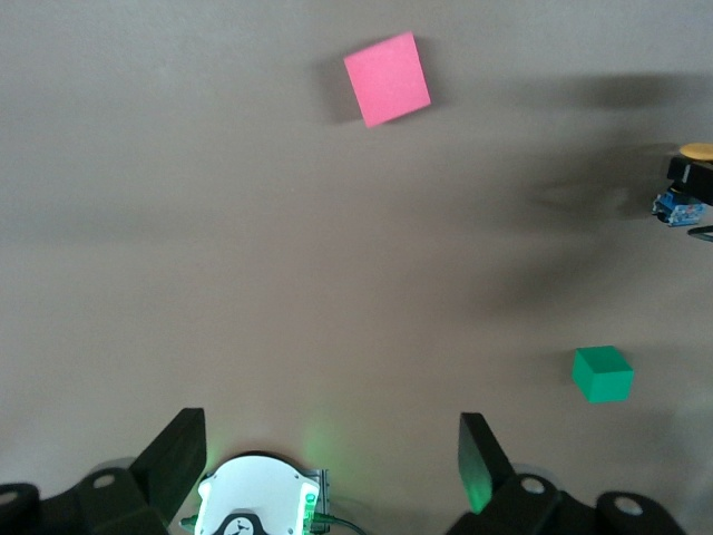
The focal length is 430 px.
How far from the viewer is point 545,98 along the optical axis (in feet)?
1.39

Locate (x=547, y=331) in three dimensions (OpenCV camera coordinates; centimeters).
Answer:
(24.2, 7.7, 55.6)

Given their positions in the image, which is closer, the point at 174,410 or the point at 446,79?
the point at 446,79

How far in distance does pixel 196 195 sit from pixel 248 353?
0.22m

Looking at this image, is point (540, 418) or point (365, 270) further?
point (540, 418)

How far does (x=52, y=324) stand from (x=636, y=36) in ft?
2.36

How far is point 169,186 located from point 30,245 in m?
0.19

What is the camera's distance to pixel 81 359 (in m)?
0.56

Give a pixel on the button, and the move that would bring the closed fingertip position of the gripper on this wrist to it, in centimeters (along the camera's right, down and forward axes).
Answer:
[696, 153], offset (32.4, -17.3, 23.5)

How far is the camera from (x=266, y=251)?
0.50 m

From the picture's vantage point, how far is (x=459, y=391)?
60.2 cm

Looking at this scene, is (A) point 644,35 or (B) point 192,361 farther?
(B) point 192,361

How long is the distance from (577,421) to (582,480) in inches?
5.50

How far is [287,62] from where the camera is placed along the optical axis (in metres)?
0.41

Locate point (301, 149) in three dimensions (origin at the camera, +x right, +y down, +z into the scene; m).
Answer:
(-0.060, -0.126, 0.444)

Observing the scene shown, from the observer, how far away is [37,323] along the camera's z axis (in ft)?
1.77

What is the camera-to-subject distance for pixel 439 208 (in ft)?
1.56

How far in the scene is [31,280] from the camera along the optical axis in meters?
0.51
